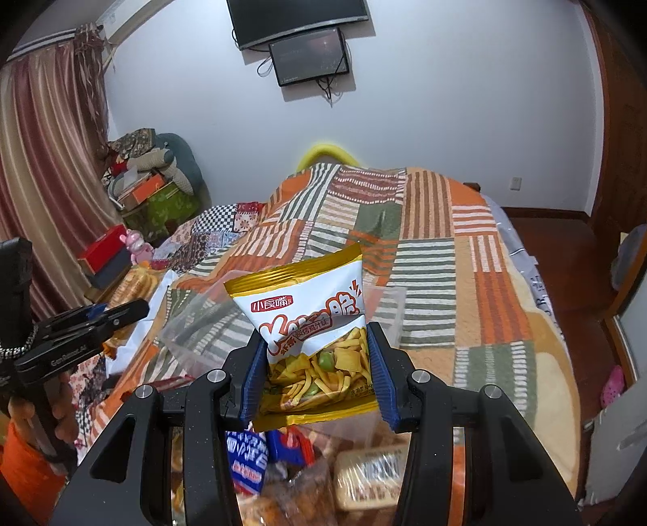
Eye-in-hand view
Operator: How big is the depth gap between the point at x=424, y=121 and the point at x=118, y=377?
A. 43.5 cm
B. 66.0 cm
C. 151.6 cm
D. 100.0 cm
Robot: B.
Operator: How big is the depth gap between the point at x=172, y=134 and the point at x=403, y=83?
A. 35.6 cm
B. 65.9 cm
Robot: A.
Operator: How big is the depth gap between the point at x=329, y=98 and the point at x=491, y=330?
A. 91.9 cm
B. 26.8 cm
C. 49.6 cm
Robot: A.
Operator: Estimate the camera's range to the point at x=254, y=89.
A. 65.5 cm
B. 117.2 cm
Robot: B.
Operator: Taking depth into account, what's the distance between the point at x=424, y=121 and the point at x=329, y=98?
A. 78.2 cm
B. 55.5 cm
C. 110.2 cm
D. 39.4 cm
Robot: B.
